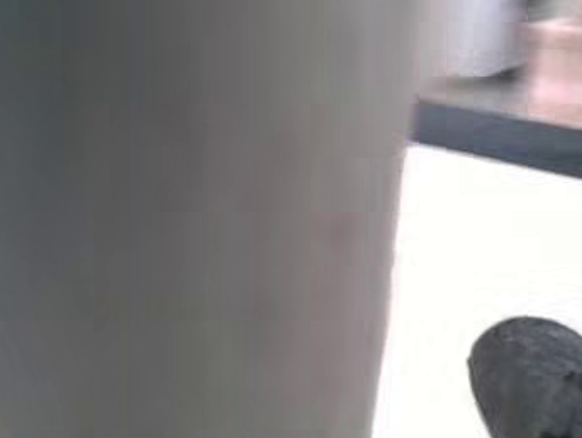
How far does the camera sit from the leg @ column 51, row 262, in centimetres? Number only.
4.4

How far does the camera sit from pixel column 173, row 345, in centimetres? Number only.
4.8

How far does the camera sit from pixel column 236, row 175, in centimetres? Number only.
5.0

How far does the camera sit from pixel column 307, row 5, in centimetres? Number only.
5.4

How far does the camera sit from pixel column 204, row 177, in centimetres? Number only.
4.8

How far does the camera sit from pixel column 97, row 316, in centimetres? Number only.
4.5

